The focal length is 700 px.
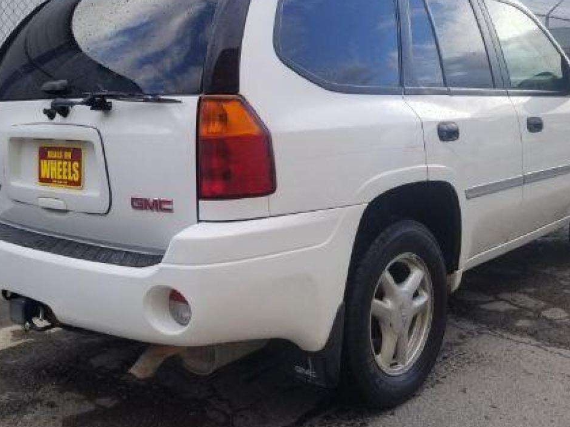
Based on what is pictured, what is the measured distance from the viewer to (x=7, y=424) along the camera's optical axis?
302 centimetres

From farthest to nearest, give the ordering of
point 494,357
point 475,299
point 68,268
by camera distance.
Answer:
1. point 475,299
2. point 494,357
3. point 68,268

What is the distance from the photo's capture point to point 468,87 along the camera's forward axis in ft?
11.9

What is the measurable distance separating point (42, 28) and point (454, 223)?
2177 millimetres

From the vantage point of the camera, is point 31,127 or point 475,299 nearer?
point 31,127

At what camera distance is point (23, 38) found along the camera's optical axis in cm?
330

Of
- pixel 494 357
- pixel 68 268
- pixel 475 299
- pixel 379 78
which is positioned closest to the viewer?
pixel 68 268

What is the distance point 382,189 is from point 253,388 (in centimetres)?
116

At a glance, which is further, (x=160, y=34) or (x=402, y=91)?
(x=402, y=91)

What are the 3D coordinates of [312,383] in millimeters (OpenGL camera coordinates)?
(106, -665, -2792)

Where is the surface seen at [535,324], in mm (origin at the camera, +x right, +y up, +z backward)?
(1434, -634, -4198)

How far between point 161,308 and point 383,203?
111 cm

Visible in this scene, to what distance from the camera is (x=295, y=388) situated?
3327mm

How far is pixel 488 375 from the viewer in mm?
3502

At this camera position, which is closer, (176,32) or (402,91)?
(176,32)

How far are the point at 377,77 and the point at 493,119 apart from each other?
0.96m

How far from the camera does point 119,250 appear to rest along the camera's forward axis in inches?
102

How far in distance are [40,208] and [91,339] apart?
4.17 ft

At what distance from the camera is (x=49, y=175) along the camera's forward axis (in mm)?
2832

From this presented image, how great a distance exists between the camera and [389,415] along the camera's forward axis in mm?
3094

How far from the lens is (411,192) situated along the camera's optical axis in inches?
124

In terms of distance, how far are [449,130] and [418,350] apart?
101 centimetres

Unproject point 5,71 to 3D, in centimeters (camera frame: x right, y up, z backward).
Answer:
(-131, 67, -320)
